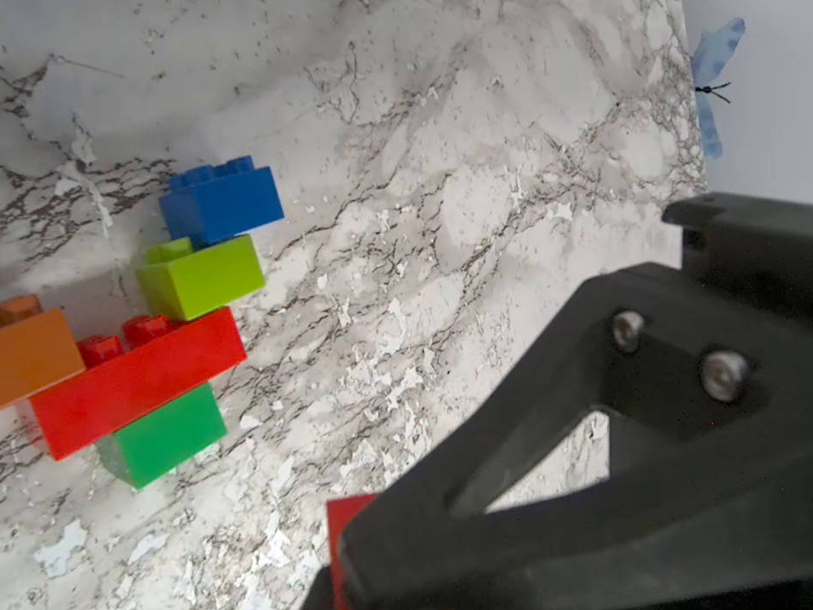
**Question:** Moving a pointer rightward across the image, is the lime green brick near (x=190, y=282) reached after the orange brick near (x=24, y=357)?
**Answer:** Yes.

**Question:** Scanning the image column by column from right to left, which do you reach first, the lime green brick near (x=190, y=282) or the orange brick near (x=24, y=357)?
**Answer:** The lime green brick.

